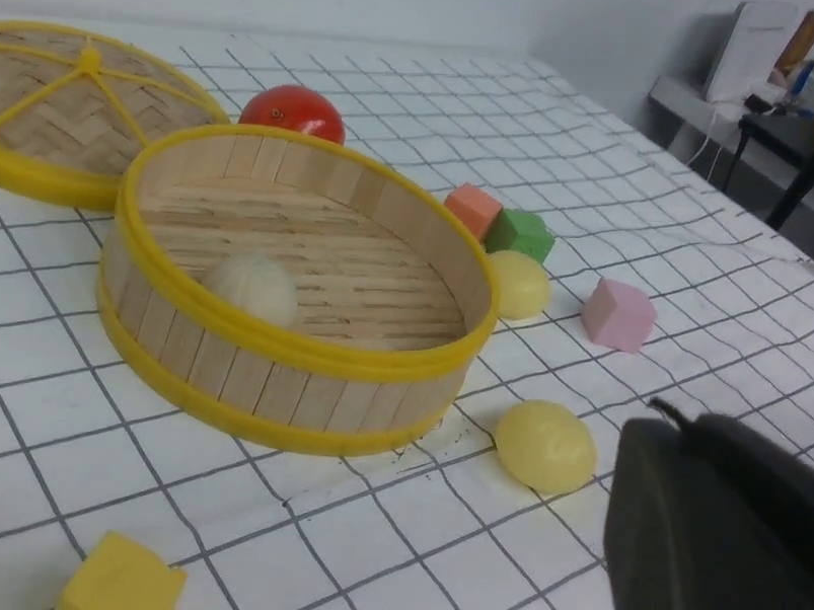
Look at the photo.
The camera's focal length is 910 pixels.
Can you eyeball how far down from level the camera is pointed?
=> about 33°
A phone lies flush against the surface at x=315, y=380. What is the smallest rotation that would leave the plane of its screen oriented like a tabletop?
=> about 90°
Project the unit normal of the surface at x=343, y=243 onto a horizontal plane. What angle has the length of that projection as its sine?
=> about 6°
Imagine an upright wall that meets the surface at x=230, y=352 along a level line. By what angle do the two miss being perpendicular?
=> about 89°
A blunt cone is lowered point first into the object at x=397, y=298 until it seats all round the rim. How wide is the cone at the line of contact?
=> about 19.4 centimetres
